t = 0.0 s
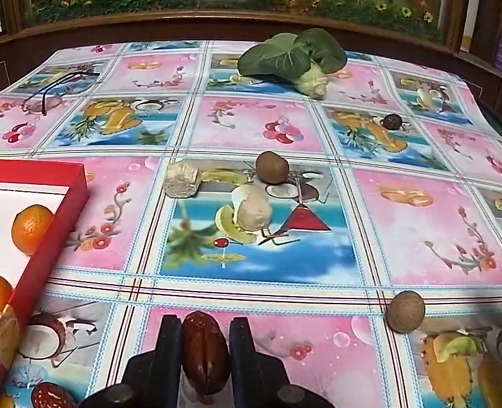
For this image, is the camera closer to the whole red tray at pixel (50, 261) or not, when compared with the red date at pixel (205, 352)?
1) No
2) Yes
1) No
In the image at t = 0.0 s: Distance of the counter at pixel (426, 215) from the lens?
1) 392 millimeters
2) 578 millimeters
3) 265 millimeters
3) 265 millimeters
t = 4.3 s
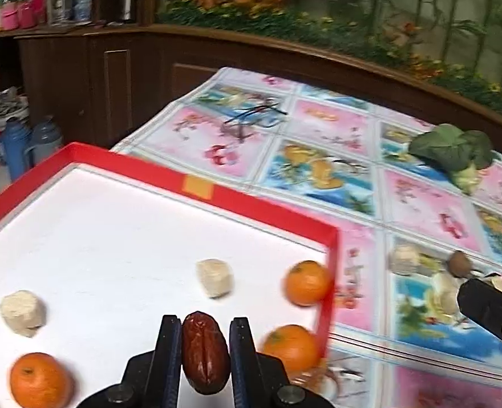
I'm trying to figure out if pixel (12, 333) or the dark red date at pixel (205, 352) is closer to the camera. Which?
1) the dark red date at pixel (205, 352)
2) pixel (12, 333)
1) the dark red date at pixel (205, 352)
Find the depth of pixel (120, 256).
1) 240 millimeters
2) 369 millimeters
1) 240 millimeters
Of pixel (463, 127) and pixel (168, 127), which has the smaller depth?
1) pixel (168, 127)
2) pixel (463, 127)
1) pixel (168, 127)
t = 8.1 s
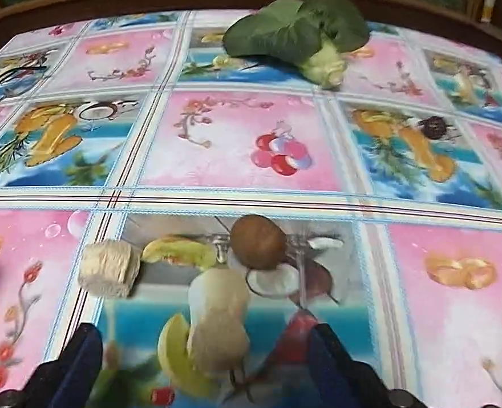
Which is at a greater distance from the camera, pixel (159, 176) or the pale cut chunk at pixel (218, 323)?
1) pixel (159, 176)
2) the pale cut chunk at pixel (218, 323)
1) pixel (159, 176)
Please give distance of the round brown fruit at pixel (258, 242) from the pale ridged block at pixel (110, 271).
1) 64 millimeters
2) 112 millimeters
1) 64 millimeters
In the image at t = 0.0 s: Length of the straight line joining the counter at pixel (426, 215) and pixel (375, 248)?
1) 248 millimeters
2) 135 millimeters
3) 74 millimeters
3) 74 millimeters
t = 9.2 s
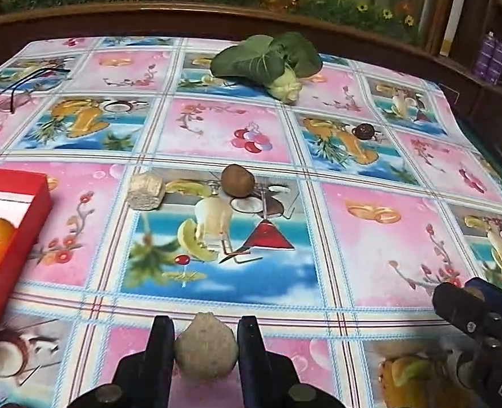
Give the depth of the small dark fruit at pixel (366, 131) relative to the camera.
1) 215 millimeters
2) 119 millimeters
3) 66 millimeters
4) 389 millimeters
4) 389 millimeters
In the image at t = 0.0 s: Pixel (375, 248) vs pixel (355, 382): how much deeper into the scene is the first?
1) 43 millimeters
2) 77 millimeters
2) 77 millimeters
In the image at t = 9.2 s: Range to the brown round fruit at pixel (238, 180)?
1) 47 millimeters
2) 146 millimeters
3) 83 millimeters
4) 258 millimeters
4) 258 millimeters
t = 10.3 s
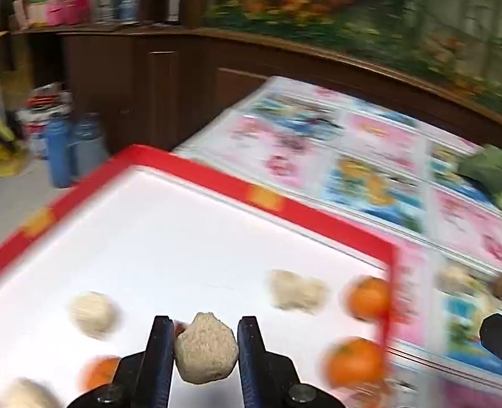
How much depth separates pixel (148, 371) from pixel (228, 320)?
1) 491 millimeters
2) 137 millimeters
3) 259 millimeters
2) 137 millimeters
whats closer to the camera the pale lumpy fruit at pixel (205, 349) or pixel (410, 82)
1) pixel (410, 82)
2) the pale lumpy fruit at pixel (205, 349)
2) the pale lumpy fruit at pixel (205, 349)
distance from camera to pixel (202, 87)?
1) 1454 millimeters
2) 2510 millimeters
1) 1454 millimeters
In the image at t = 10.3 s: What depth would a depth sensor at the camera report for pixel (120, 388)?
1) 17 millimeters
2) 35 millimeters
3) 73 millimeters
3) 73 millimeters
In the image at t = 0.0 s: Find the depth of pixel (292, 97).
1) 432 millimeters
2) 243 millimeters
1) 432 millimeters
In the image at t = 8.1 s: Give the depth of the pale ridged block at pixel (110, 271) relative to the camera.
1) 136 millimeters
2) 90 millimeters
1) 136 millimeters
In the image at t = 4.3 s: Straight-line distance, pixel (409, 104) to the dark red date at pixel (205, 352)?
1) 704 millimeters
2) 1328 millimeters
2) 1328 millimeters
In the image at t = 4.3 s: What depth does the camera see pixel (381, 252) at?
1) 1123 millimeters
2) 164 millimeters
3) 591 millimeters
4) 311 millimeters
4) 311 millimeters
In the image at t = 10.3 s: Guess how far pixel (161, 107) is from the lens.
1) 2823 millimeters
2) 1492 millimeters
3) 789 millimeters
2) 1492 millimeters
